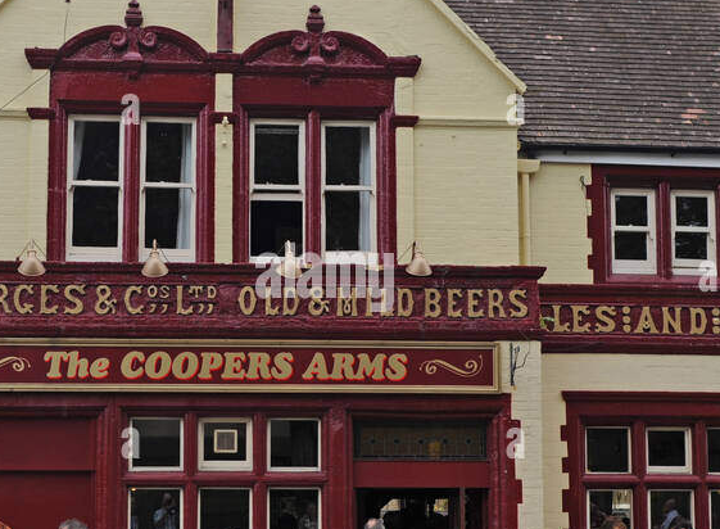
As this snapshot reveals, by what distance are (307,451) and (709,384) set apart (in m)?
4.70

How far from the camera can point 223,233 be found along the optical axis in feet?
48.1

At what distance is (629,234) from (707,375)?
6.13 ft

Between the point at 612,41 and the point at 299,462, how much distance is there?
714 cm

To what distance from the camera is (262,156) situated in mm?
15115

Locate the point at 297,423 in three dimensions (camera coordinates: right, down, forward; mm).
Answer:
(-650, 1637, 14438)

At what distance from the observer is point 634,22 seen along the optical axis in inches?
725

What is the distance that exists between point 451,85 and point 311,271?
104 inches

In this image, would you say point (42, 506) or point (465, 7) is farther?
point (465, 7)

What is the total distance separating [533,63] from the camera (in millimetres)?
17304

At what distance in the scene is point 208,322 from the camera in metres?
14.0

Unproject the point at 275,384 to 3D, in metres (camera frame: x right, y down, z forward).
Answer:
(-0.86, 1.21, 14.15)

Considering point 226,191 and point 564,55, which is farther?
point 564,55

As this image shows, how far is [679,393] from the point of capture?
1575cm

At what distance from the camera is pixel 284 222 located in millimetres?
14942

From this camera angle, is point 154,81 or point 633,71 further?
point 633,71

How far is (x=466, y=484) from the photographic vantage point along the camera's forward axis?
47.0ft

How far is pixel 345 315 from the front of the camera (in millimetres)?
14212

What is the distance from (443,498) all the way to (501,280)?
360 centimetres

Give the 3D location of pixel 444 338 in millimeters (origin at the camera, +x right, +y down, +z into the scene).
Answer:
(859, 751, 14272)

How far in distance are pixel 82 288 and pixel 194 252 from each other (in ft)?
4.39
